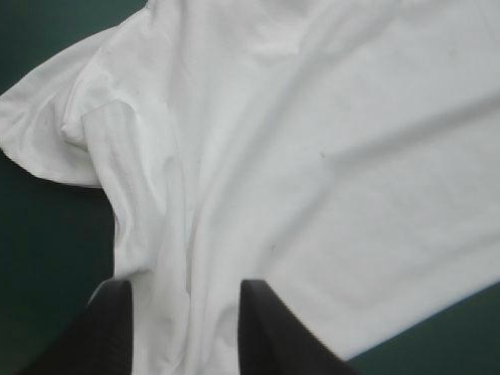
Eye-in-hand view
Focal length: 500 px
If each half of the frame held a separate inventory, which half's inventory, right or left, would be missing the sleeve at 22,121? Right.
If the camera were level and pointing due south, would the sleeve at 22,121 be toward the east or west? East.
